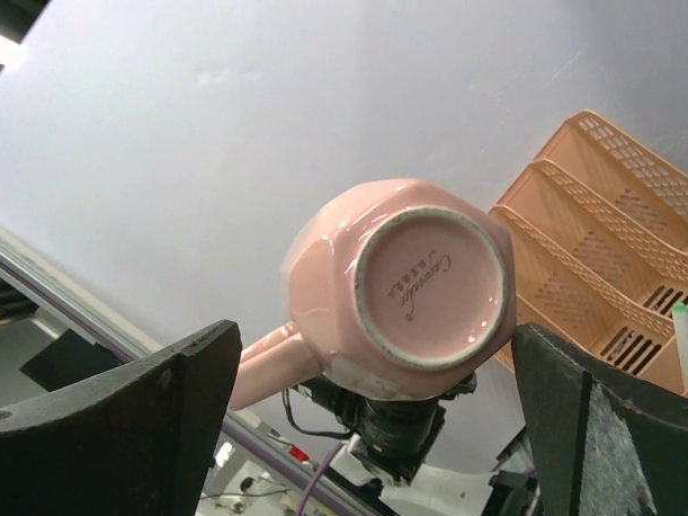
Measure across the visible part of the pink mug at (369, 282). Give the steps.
Real size ≈ 6.6 cm
Edge pixels: (364, 184), (375, 398)
Size in pixels = √((375 − 364)² + (398 − 184)²) = 214 px
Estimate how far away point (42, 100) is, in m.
0.70
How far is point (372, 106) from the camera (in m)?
0.70
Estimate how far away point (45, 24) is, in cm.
68.5
